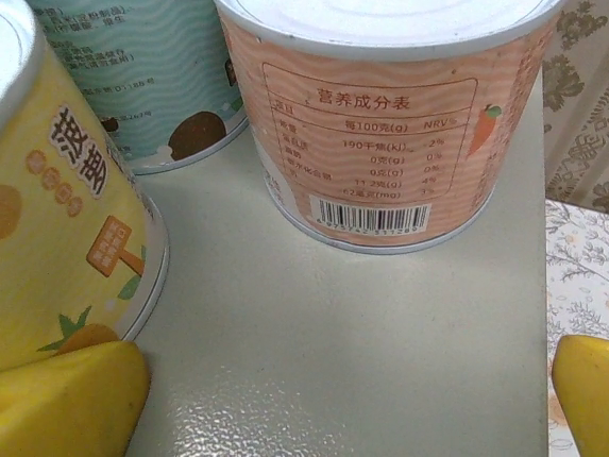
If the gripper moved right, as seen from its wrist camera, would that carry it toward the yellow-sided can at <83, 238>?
no
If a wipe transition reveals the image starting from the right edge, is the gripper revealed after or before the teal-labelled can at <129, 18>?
before
